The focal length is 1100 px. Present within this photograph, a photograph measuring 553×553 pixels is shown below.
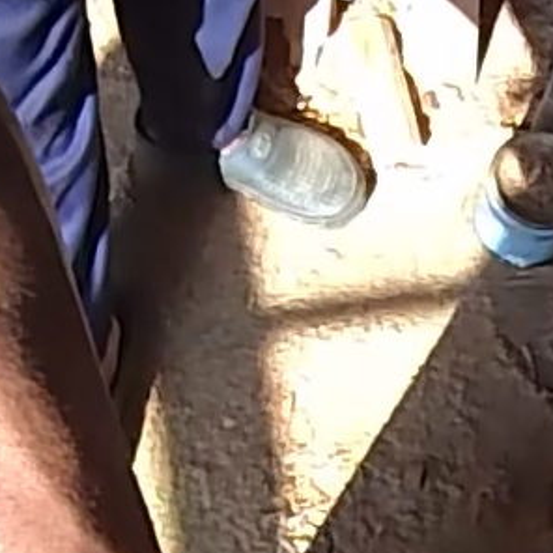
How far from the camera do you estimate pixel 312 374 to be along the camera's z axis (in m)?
1.217

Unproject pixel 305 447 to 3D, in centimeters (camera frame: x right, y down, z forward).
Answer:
(3.2, 18.1, 118.5)

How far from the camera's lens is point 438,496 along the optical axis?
3.787ft

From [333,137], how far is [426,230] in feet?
0.508

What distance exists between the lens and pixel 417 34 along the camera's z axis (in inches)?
51.72

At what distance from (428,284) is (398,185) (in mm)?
127

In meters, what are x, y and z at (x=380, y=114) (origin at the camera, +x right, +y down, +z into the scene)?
(0.126, -0.195, 1.314)

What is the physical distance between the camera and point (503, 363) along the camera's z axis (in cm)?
121.2

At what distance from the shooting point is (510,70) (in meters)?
1.335

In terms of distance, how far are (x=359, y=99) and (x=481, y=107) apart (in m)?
0.148

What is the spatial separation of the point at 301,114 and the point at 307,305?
0.785 feet

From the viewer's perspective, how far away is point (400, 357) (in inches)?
48.23

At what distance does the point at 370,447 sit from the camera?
3.889ft

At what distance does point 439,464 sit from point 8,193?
93.4cm

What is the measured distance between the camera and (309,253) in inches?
49.84

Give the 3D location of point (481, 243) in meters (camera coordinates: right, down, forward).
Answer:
(0.238, -0.038, 1.263)

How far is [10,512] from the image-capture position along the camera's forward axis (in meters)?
0.259

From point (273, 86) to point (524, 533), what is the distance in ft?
1.929
